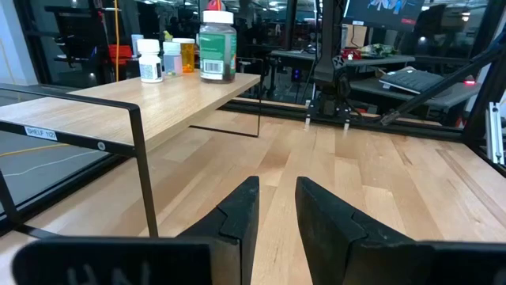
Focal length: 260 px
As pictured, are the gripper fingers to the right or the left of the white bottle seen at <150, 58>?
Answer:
Right.
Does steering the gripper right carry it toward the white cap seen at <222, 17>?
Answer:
No.
